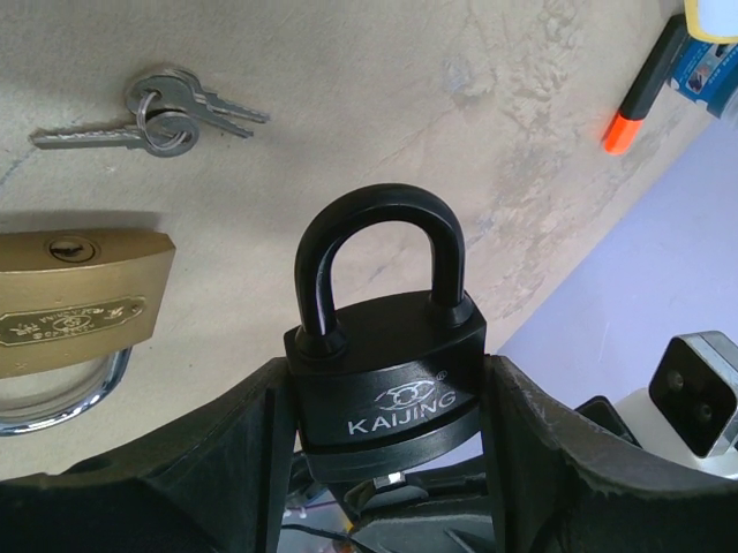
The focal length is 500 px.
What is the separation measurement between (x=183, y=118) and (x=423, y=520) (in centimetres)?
16.1

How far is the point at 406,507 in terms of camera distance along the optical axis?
18.3cm

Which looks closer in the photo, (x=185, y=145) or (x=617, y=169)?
(x=185, y=145)

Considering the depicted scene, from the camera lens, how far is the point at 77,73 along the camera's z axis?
139 millimetres

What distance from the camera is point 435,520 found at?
18.1cm

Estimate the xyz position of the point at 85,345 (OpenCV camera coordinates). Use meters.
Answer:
(-0.101, 0.025, 0.188)

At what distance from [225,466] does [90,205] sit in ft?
0.39

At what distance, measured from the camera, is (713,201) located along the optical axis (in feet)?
1.93

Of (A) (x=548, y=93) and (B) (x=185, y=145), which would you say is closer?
(B) (x=185, y=145)

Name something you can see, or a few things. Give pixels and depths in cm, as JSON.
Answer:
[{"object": "black metal padlock", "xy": [390, 386], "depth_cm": 12.2}]

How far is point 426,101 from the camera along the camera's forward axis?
0.23 metres

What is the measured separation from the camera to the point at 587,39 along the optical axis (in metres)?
0.27

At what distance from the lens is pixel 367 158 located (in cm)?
23.3

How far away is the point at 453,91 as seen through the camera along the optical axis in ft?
0.77

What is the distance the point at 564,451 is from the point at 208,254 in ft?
0.58

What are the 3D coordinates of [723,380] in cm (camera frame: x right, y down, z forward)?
(14.5, 4.3, 18.7)

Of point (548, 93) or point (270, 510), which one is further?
point (548, 93)

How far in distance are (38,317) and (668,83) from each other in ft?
1.47
